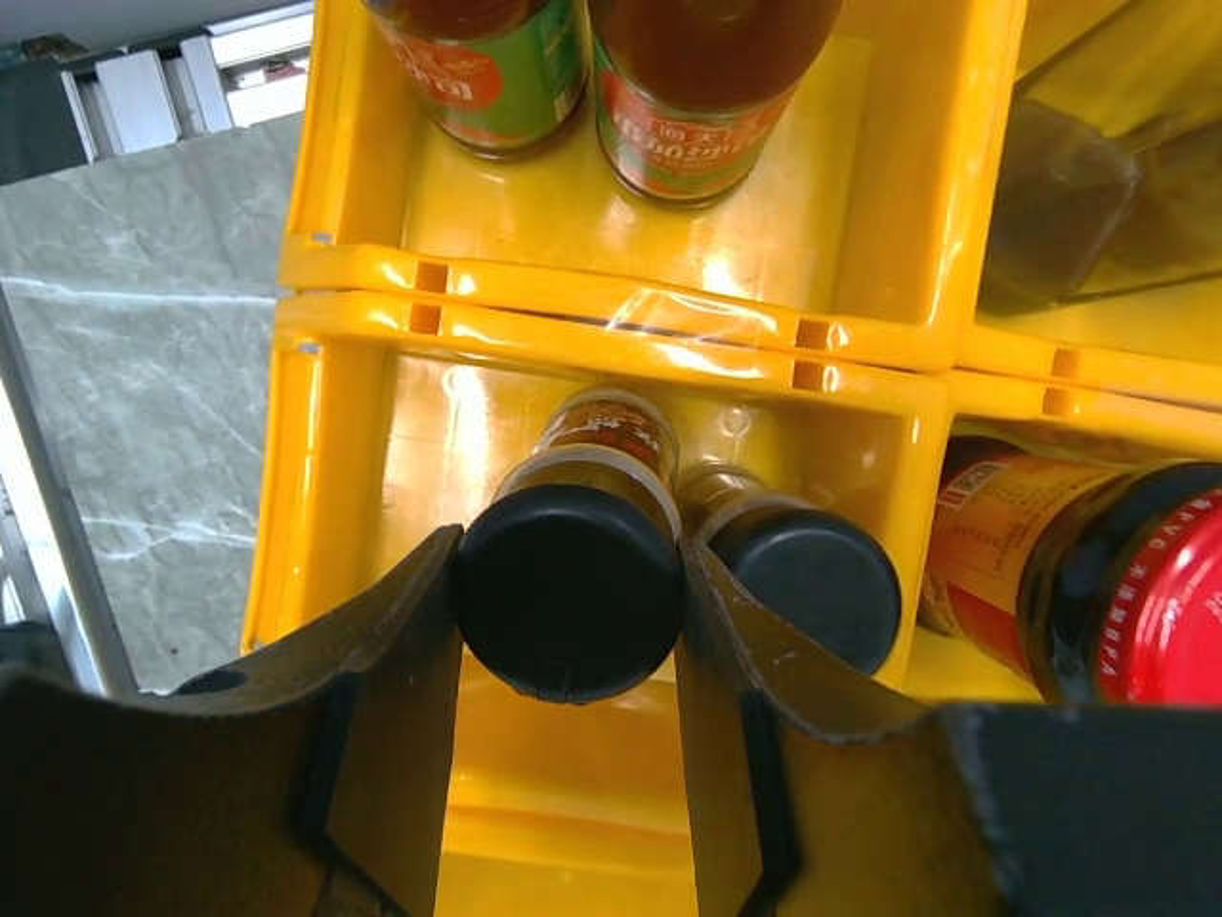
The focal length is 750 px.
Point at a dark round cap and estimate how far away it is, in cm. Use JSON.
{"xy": [566, 581], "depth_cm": 12.4}
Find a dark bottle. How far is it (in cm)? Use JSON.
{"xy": [499, 65], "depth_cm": 17.5}
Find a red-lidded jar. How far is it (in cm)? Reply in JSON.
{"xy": [1079, 572], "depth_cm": 14.5}
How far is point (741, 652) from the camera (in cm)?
8.8
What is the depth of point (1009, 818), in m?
0.034
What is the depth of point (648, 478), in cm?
15.2
